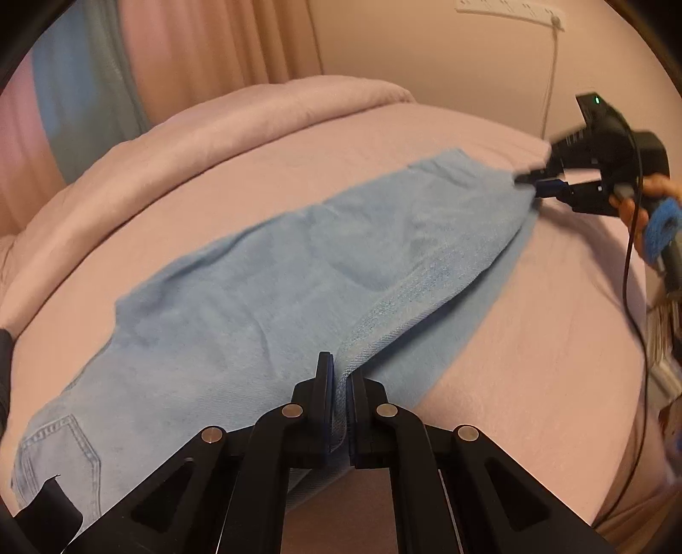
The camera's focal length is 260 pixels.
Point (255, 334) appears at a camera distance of 15.4 cm.
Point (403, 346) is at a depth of 13.6 cm.
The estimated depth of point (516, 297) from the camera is 14.6 cm.
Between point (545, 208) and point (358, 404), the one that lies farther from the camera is point (545, 208).
